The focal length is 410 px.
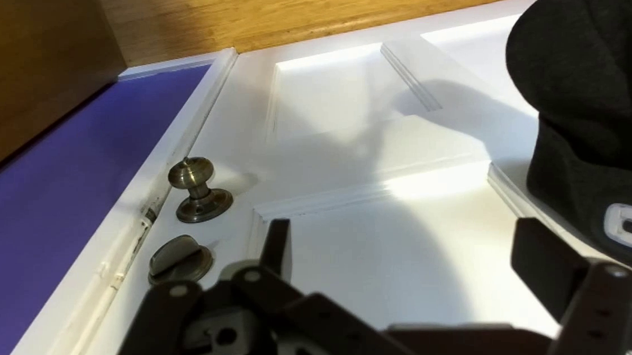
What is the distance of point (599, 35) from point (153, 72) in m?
1.23

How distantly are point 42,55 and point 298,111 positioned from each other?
59.2 cm

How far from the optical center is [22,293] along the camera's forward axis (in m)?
0.42

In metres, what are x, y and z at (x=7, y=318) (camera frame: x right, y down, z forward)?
(-0.292, 0.134, 0.393)

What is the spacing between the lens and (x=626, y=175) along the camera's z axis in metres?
0.29

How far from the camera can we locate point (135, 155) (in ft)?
2.30

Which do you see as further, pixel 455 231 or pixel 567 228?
pixel 455 231

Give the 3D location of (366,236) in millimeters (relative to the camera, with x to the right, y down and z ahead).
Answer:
(53, 62, 427)

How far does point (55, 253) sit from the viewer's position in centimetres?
47.7

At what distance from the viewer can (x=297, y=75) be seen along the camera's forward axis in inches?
41.04

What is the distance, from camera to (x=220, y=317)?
110mm

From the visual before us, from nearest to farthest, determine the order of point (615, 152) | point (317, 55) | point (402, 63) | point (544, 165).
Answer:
point (615, 152) < point (544, 165) < point (402, 63) < point (317, 55)

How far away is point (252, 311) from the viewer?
0.345 feet

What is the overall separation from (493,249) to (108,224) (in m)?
0.42

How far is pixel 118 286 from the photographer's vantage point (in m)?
0.41

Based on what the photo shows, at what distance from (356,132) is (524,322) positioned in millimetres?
391

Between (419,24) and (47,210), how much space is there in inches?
41.24

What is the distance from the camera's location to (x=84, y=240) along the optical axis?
491mm

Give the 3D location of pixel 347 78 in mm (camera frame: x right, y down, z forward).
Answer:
(72, -226, 946)

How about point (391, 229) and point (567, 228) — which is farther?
point (391, 229)

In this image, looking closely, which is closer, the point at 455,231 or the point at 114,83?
the point at 455,231

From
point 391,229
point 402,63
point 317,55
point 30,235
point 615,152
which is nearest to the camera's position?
point 615,152

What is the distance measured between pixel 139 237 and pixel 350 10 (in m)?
1.05
